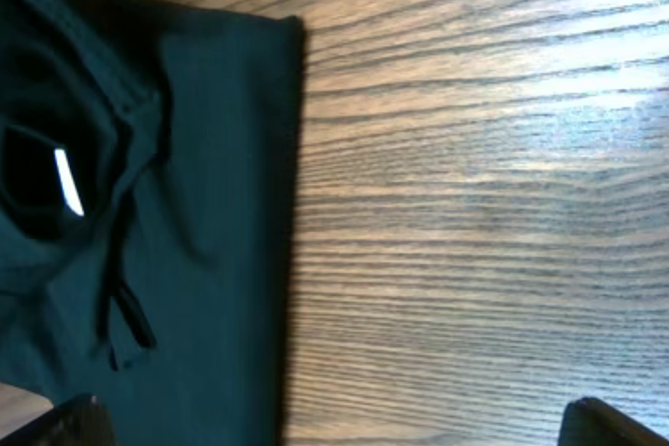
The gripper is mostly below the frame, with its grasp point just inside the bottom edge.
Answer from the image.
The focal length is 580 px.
fingers to the dark fabric seen at (118, 304) how far
Reply in plain English.
Measured at the fingertips, my distance to the dark fabric seen at (118, 304) is 19.4 cm.
